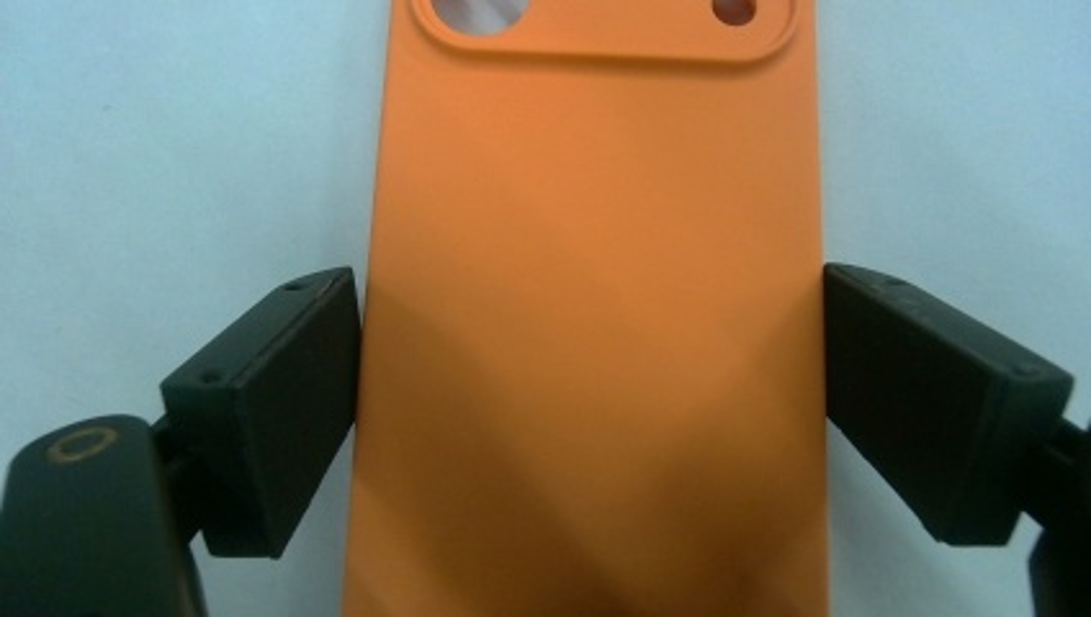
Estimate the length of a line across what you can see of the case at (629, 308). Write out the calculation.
True size: about 6.8 cm
Edges: (366, 308), (822, 308)
Size in pixels = 822 - 366 = 456 px
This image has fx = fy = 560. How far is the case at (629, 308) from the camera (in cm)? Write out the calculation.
Distance = focal length * true size / size in pixels = 560 * 6.8 / 456 = 8.4 cm
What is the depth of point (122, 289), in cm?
10.1
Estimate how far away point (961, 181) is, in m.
0.104
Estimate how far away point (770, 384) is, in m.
0.083
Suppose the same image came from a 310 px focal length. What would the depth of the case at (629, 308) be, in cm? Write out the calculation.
Distance = focal length * true size / size in pixels = 310 * 6.8 / 456 = 4.6 cm
